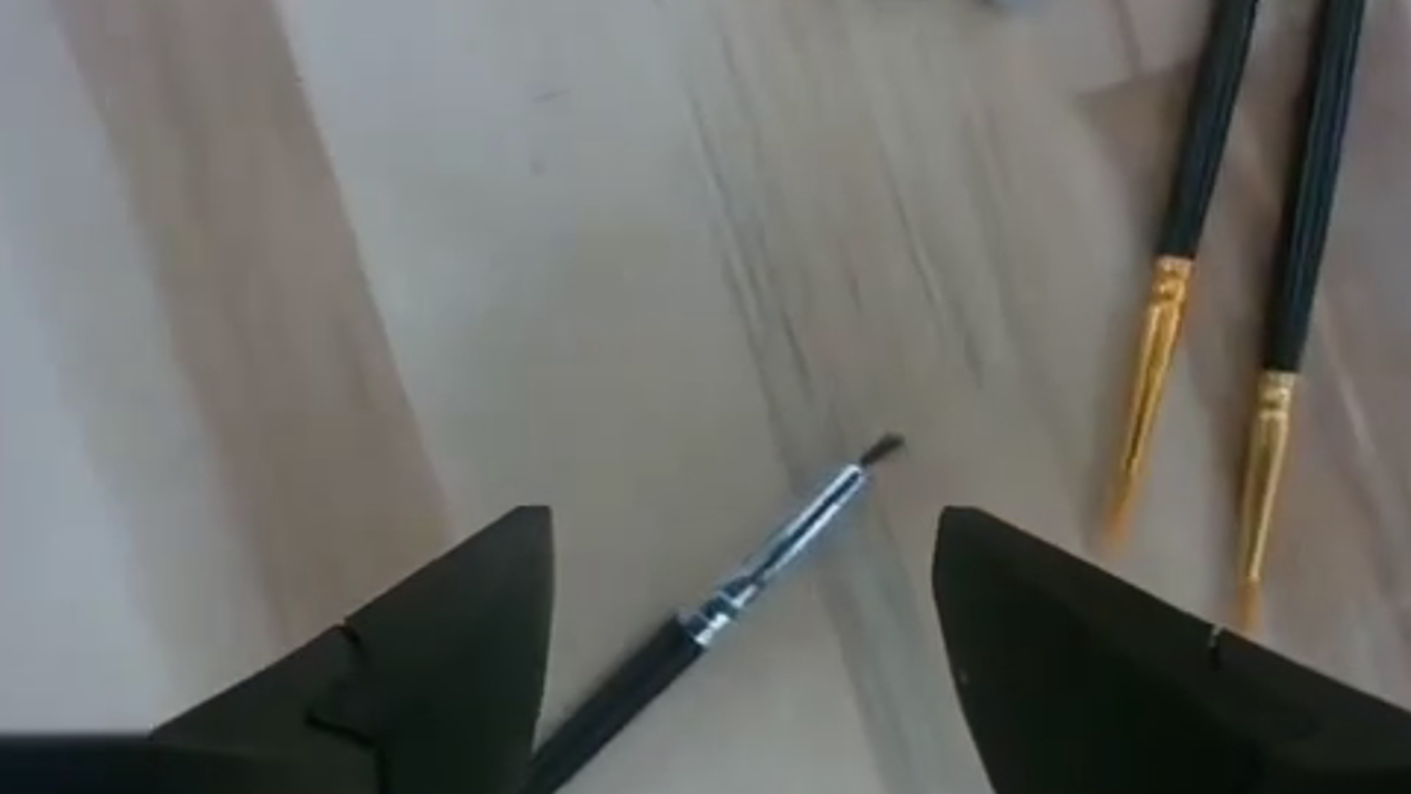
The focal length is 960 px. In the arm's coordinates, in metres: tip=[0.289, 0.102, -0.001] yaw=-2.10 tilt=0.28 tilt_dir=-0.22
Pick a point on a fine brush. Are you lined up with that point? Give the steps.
Fine brush: at (692, 630)
Where the gripper would land: (764, 527)
Gap right in the image: about -0.009 m
Gap up in the image: about -0.014 m
Image right, in the arm's axes = (cos(yaw), sin(yaw)) = (cos(-2.10), sin(-2.10)) = (-0.505, -0.863)
Image up, in the arm's axes = (-sin(yaw), cos(yaw)) = (0.863, -0.505)
Move = gap right * image right + gap up * image up = -0.009 * (-0.505, -0.863) + (-0.014) * (0.863, -0.505) = (-0.008, 0.015) m
Goal = tip + move = (0.289, 0.102) + (-0.008, 0.015) = (0.281, 0.117) m
Length of the move = sqrt((-0.008)^2 + 0.015^2) = 0.017 m
Lined up (within 0.02 m)? 0.017 < 0.02, so yes
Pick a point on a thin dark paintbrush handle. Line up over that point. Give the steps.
Thin dark paintbrush handle: at (1338, 7)
Where the gripper would land: (764, 527)
Gap right in the image: about 0.068 m
Gap up in the image: about 0.063 m
Image right, in the arm's axes = (cos(yaw), sin(yaw)) = (cos(-2.10), sin(-2.10)) = (-0.505, -0.863)
Image up, in the arm's axes = (-sin(yaw), cos(yaw)) = (0.863, -0.505)
Move = gap right * image right + gap up * image up = 0.068 * (-0.505, -0.863) + 0.063 * (0.863, -0.505) = (0.020, -0.090) m
Goal = tip + move = (0.289, 0.102) + (0.020, -0.090) = (0.309, 0.012) m
Length of the move = sqrt(0.020^2 + (-0.090)^2) = 0.092 m
Lined up to begin with (within 0.02 m)? 0.092 >= 0.02, so no
